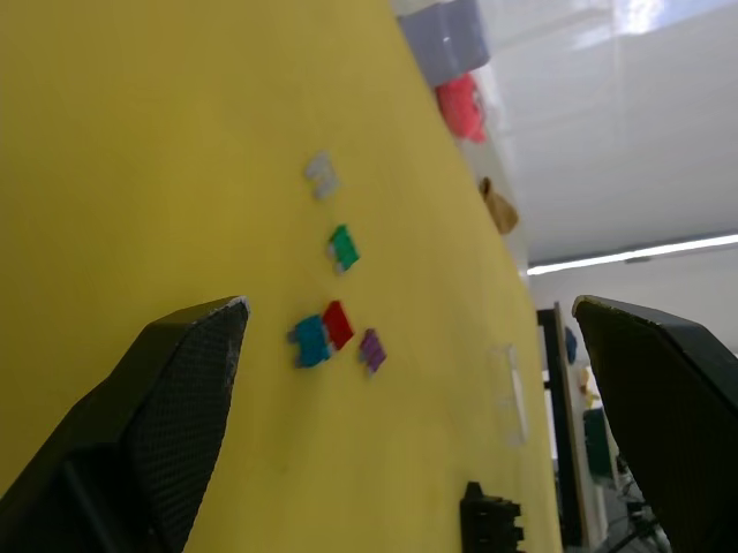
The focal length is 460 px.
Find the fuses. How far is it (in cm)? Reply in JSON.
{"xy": [336, 328], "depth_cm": 19.3}
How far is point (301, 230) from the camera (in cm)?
19.1
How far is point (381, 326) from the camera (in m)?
0.240
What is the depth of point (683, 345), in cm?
6.8
